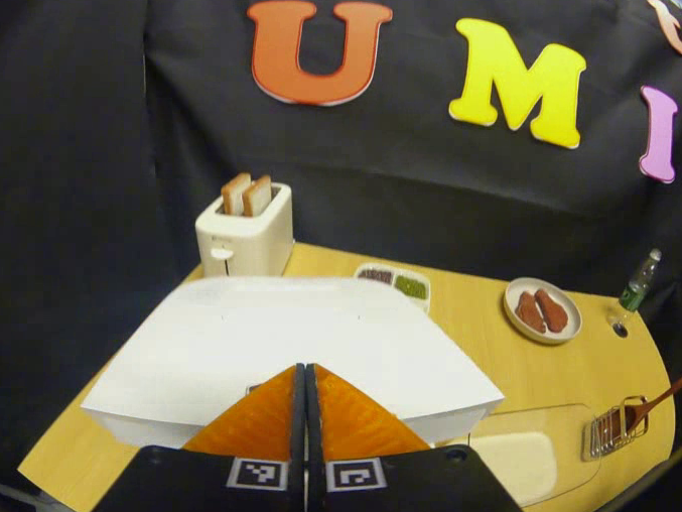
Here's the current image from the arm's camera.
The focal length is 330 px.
Let me know the depth of the spot at pixel (79, 268).
=> about 54.0 centimetres
Let me know the depth of the toaster at (243, 230).
=> about 43.7 centimetres
Let me know the depth of the spot at pixel (244, 92).
=> about 57.9 centimetres
Let me know the depth of the spot at pixel (570, 324).
=> about 49.4 centimetres
Let me know the depth of the spot at pixel (262, 206).
=> about 49.7 centimetres
Let me know the depth of the spot at pixel (466, 253).
=> about 73.7 centimetres
